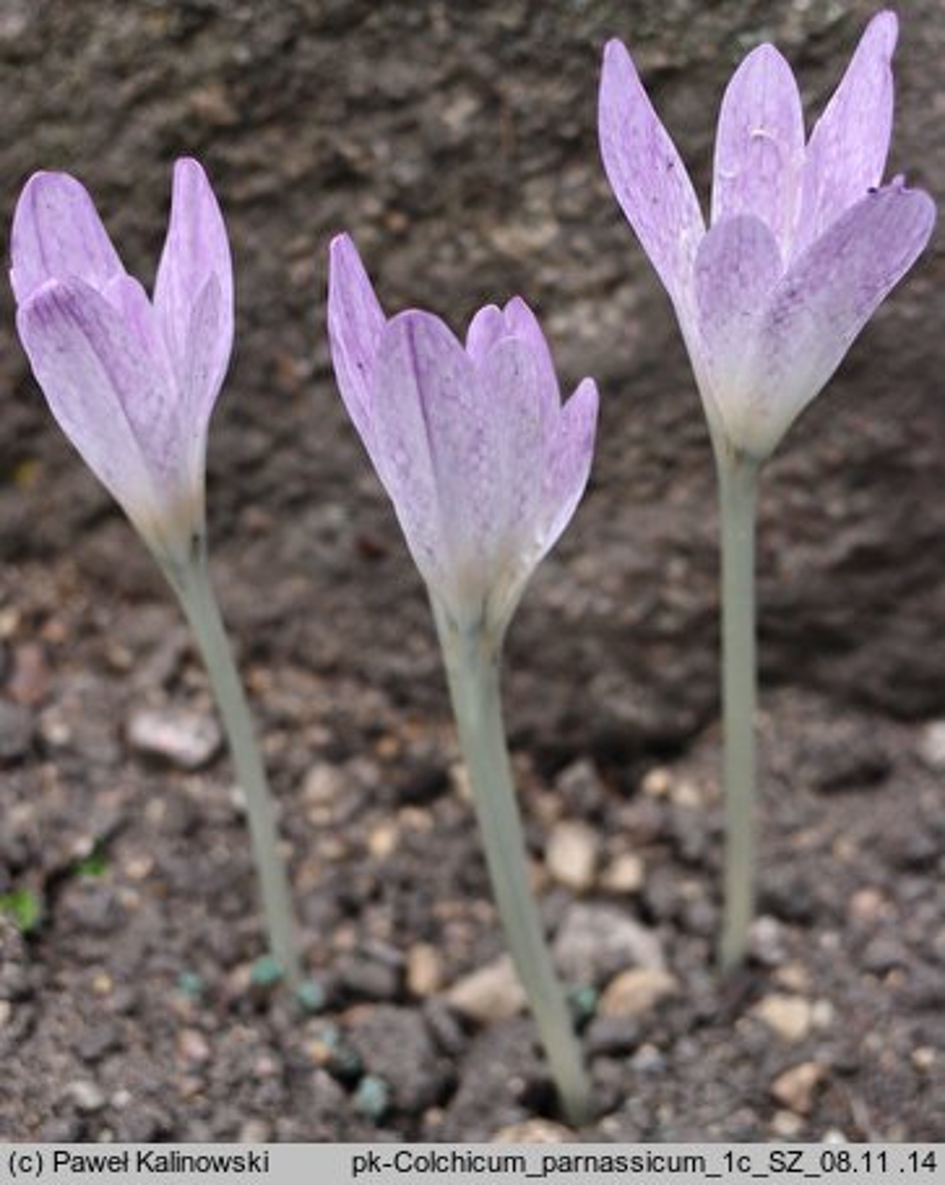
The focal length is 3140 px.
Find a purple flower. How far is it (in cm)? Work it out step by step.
Position in the image: (771, 227)
Edges: (761, 457), (771, 50)
Apparent size = sqrt((771 - 761)^2 + (457 - 50)^2) = 407 px
True size: about 5.2 cm
Depth = focal length * true size / apparent size = 3140 * 5.2 / 407 = 40.1 cm
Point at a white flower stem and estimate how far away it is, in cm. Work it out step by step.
Position in the image: (511, 847)
Edges: (433, 597), (574, 1123)
Apparent size = sqrt((574 - 433)^2 + (1123 - 597)^2) = 545 px
True size: about 7.4 cm
Depth = focal length * true size / apparent size = 3140 * 7.4 / 545 = 42.6 cm
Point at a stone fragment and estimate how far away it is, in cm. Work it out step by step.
Position in the image: (605, 944)
Edges: (555, 941), (662, 949)
Apparent size = sqrt((662 - 555)^2 + (949 - 941)^2) = 107 px
True size: about 1.7 cm
Depth = focal length * true size / apparent size = 3140 * 1.7 / 107 = 49.9 cm
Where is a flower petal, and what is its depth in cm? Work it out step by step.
Position in the image: (430, 441)
Edges: (412, 311), (451, 600)
Apparent size = sqrt((451 - 412)^2 + (600 - 311)^2) = 292 px
True size: about 3.6 cm
Depth = focal length * true size / apparent size = 3140 * 3.6 / 292 = 38.7 cm
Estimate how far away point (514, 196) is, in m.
0.48
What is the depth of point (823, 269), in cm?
38.9
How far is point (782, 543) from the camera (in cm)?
50.0
